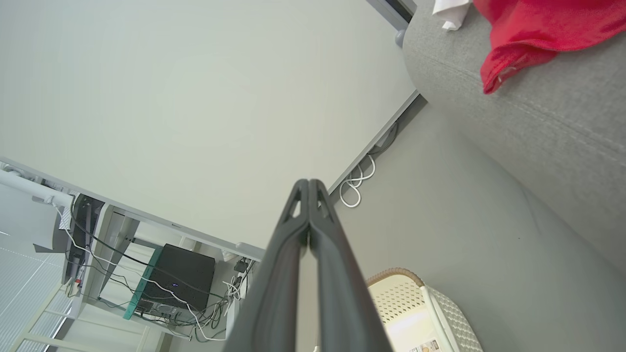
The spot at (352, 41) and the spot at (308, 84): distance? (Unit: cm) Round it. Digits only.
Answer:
16
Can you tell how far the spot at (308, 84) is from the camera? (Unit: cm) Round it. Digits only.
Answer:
69
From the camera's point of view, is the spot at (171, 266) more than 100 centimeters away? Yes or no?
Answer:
yes
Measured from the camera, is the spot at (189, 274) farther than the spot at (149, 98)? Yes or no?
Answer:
yes
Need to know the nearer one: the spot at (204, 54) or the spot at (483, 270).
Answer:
spot at (483, 270)
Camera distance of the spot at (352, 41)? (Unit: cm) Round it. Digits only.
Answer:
65
